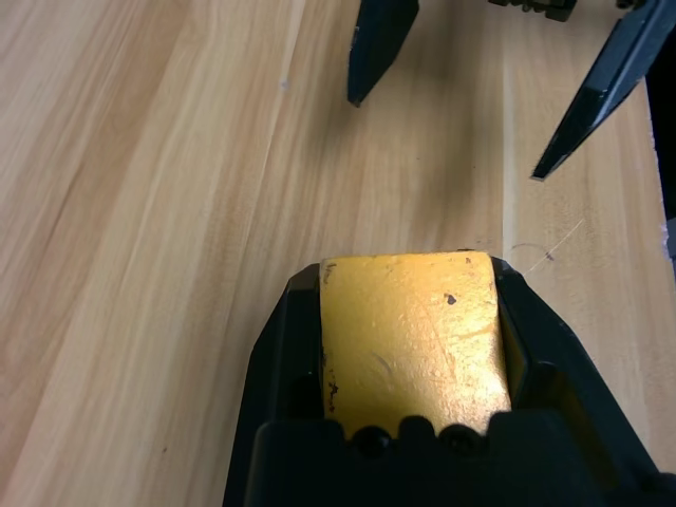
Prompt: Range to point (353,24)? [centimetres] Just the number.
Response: 27.9

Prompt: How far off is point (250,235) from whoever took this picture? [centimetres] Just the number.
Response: 23.1

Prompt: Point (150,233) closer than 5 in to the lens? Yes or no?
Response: no

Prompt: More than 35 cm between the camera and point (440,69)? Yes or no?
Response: no

